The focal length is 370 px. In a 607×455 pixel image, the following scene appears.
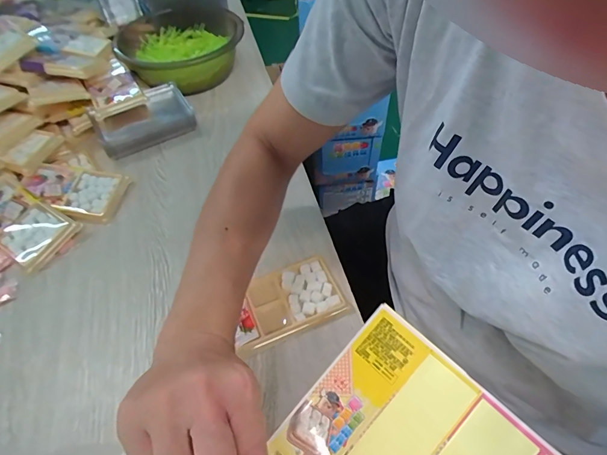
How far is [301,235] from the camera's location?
45.4 centimetres

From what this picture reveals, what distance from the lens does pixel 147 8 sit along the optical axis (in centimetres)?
91.5

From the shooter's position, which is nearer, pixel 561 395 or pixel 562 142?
pixel 562 142

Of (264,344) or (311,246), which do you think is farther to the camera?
(311,246)

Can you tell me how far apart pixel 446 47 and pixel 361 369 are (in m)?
0.217

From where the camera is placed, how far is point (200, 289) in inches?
11.12

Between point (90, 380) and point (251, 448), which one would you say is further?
point (90, 380)

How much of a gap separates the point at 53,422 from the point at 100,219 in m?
0.238

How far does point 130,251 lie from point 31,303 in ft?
0.379

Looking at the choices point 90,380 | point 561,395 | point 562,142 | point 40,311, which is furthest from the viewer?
point 40,311

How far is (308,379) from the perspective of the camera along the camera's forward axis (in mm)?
349

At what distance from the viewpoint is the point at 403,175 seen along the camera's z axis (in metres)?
0.306

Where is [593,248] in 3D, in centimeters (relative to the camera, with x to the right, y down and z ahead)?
(15.7, 1.2, 19.9)

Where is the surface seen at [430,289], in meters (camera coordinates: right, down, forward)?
(0.123, 0.060, 0.354)

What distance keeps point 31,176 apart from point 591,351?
627 millimetres

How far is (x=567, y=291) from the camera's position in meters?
0.204

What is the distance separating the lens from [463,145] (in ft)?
0.756

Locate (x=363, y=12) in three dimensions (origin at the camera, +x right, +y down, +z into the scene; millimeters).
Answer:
(41, -145, 248)

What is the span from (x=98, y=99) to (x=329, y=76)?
0.428m

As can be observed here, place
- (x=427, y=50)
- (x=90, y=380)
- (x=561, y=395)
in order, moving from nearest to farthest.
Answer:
(x=427, y=50) < (x=561, y=395) < (x=90, y=380)

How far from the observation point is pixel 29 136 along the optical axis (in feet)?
1.718

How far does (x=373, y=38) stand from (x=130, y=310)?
1.172ft

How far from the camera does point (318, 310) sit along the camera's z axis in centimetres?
38.0
